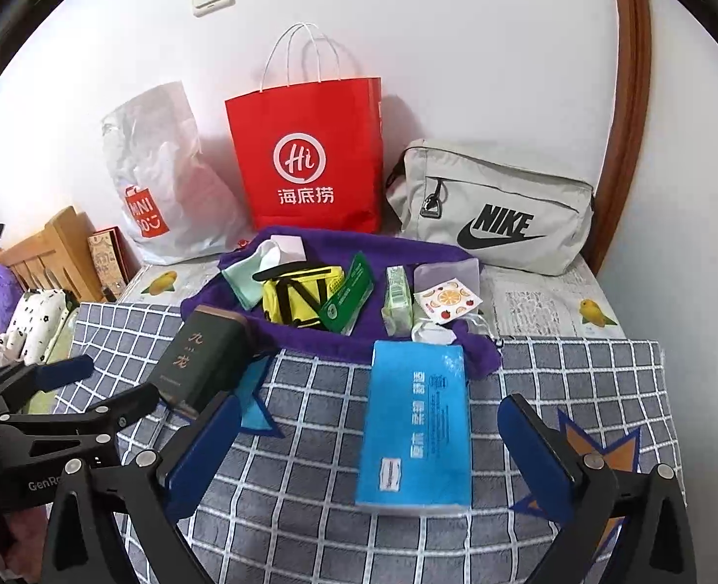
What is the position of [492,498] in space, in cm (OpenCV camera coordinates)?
(12.0, 18.5, 20.6)

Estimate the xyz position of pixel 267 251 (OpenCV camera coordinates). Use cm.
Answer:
(-12.6, -5.7, 40.3)

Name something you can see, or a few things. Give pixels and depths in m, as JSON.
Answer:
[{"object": "soft blue plastic-wrapped tissue pack", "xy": [415, 423], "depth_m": 0.221}]

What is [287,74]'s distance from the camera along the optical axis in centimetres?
44.1

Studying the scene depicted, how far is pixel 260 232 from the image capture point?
504mm

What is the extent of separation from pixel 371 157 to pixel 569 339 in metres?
0.375

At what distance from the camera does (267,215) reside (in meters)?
0.514

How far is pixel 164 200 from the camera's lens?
0.398 metres

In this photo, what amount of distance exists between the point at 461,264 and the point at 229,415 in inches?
14.03

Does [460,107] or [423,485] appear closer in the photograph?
[423,485]

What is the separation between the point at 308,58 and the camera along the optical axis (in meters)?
0.420

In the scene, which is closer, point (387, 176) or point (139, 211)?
point (139, 211)

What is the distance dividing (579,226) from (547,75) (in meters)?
0.298

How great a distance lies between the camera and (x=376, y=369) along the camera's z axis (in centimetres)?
26.7

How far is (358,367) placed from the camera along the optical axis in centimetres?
33.3

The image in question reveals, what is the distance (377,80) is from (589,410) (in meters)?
0.542

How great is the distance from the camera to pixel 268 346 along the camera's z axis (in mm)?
353

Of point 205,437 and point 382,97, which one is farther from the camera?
point 382,97
